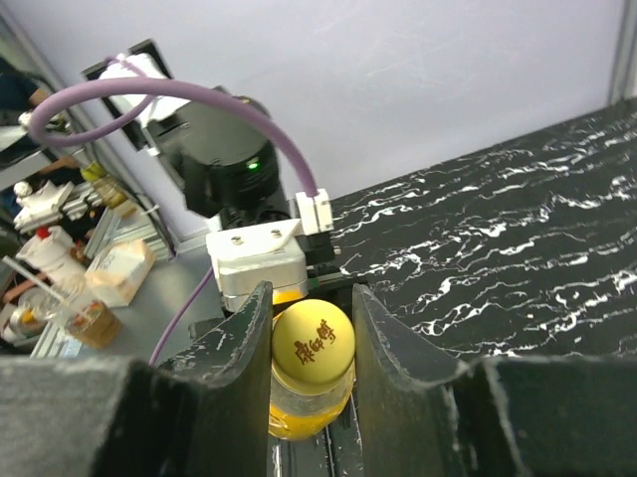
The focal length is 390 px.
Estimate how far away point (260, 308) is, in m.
0.113
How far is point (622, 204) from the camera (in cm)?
60.0
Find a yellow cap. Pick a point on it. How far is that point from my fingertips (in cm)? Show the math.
Where the fingertips would meet: at (317, 293), depth ≈ 14.9 cm
Yellow cap: at (313, 333), depth ≈ 13.2 cm
Ahead = object depth − fingertip depth = 13.2 − 14.9 = -1.7 cm
Right of the fingertips ≈ -0.1 cm
Down from the fingertips ≈ 1.1 cm
Straight-line distance = √(ahead² + right² + down²) = √((-1.7)² + (-0.1)² + 1.1²) = 2.0 cm
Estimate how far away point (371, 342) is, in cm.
8.9
